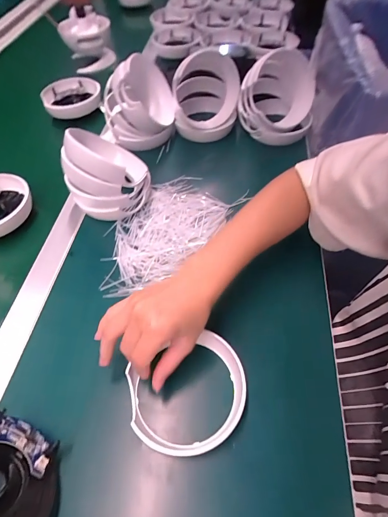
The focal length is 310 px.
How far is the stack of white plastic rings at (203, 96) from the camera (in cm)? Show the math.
Edges: (205, 48), (205, 142)
Physical span: about 16.9 cm
Span in pixels = 142 - 48 = 94 px
Depth = focal length * physical span / span in pixels = 310 * 16.9 / 94 = 55.7 cm
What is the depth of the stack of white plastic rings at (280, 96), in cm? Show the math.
Edges: (276, 49), (276, 146)
Physical span: about 17.0 cm
Span in pixels = 146 - 49 = 97 px
Depth = focal length * physical span / span in pixels = 310 * 17.0 / 97 = 54.3 cm
